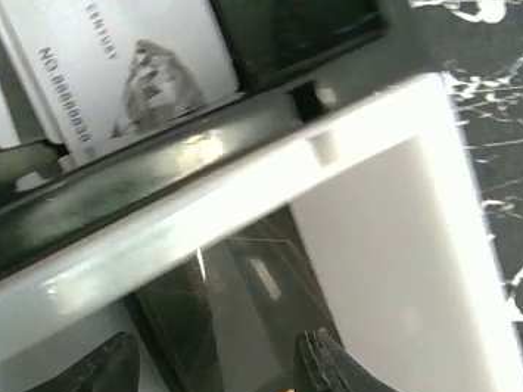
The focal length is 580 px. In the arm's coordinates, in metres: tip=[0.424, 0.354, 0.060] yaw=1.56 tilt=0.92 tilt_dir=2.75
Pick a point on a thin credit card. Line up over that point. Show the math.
Thin credit card: at (96, 5)
Going straight down, the gripper lands at: (178, 328)
Gap right in the image ≈ -0.025 m
Gap up in the image ≈ 0.087 m
Image right, in the arm's axes = (cos(yaw), sin(yaw)) = (cos(1.56), sin(1.56)) = (0.011, 1.000)
Image up, in the arm's axes = (-sin(yaw), cos(yaw)) = (-1.000, 0.011)
Move = gap right · image right + gap up · image up = -0.025 · (0.011, 1.000) + 0.087 · (-1.000, 0.011) = (-0.087, -0.024) m
Goal = tip + move = (0.424, 0.354) + (-0.087, -0.024) = (0.337, 0.330) m
Distance to move = √((-0.087)² + (-0.024)²) = 0.090 m
Lined up before moving (within 0.02 m)? 0.090 ≥ 0.02, so no
